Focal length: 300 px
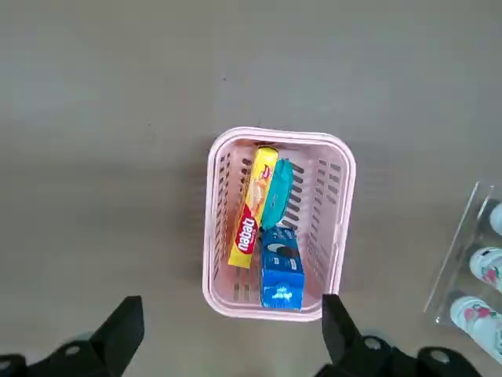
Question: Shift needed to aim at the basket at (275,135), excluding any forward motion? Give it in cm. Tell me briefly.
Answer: Shift 3.8 cm to the right and 9.7 cm up.

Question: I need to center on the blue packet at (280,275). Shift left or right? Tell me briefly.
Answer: Going by the photo, right.

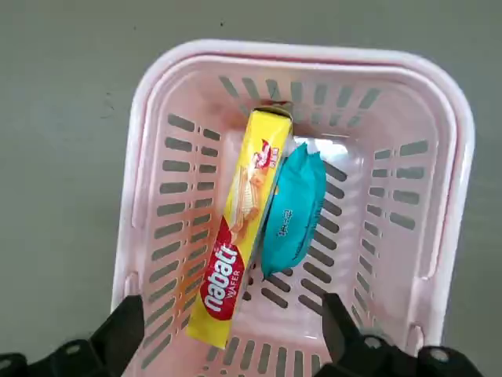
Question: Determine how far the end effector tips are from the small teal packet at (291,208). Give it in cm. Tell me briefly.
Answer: That's about 13.7 cm.

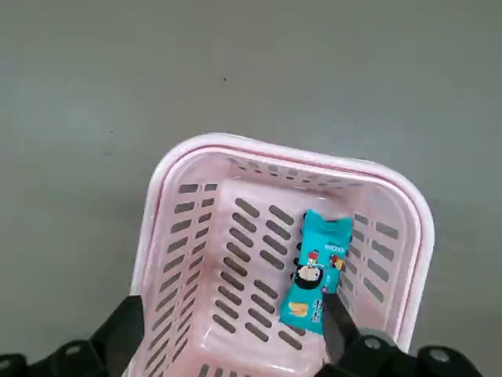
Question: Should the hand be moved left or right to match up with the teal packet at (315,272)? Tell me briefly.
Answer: That's right.

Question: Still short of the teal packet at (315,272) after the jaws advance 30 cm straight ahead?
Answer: no

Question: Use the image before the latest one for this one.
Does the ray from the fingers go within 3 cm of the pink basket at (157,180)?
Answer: no

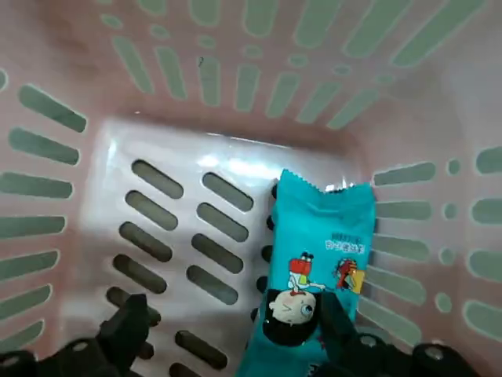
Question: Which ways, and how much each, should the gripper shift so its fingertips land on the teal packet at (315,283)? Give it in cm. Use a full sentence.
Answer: I'd say 3.8 cm to the right, 1.2 cm up and 1.2 cm back.

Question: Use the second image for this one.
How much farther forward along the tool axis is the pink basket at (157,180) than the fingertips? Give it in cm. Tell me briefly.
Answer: 6.0 cm in the pointing direction.

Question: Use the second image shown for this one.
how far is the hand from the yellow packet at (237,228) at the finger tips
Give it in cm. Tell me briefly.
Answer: Around 8.6 cm, I'd say.

